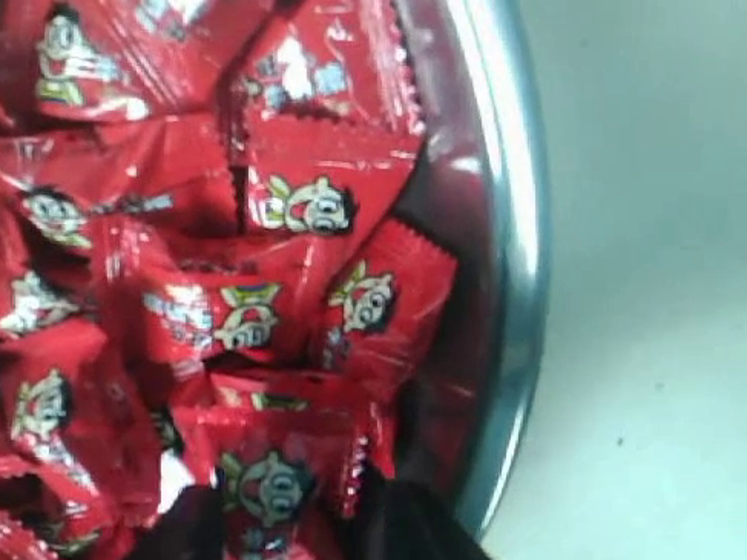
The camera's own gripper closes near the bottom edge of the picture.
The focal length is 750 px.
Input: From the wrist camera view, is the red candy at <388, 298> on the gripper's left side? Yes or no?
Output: No
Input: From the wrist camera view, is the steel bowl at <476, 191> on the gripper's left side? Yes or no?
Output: No
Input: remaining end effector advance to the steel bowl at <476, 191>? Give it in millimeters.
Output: 16 mm
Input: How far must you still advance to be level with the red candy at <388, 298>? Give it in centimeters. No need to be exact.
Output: 3 cm
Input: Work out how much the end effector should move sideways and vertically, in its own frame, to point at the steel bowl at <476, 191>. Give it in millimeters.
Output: Right 27 mm / up 52 mm
